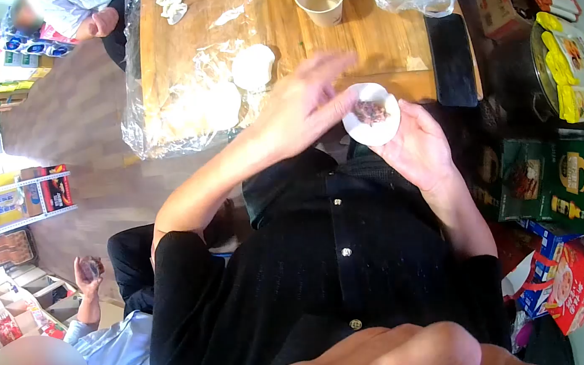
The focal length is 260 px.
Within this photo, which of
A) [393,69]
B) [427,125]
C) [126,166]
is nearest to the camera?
[427,125]

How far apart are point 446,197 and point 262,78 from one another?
33.6 centimetres

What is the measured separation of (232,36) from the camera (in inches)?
16.22

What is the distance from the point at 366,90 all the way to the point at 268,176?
11.53 inches

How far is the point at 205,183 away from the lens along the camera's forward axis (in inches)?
11.86

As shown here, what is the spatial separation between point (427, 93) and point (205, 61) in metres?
0.392

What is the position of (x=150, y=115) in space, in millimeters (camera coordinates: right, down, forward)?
(-299, -143, 477)

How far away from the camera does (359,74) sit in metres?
0.378

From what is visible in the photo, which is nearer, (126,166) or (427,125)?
(427,125)

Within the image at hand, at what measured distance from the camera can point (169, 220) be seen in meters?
0.327

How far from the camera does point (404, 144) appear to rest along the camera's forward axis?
1.045 ft

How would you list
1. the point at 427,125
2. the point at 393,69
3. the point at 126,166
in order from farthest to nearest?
the point at 126,166 > the point at 393,69 > the point at 427,125

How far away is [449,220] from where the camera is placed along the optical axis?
1.050ft

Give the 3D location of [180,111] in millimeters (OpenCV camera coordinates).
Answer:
(-215, -141, 457)

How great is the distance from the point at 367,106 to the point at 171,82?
0.379 m

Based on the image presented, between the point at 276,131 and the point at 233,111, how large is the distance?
20.9 centimetres

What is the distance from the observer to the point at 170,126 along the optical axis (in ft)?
1.534

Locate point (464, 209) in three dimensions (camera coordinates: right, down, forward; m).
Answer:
(0.248, 0.038, 0.308)

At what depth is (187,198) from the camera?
0.316 metres

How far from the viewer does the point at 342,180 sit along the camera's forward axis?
15.92 inches

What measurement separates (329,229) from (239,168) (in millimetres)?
131

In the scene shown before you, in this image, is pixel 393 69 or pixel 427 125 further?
pixel 393 69
